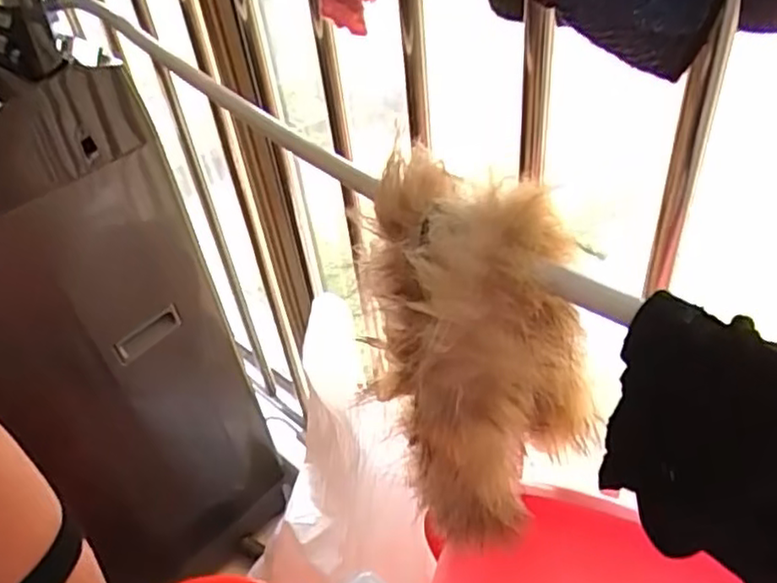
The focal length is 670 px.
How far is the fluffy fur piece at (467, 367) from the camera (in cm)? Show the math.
Edges: (416, 146), (465, 542)
Physical span ≈ 27.2 cm
Span in pixels = √((465 − 416)² + (542 − 146)²) = 399 px
Depth = focal length × physical span / span in pixels = 670 × 27.2 / 399 = 45.7 cm
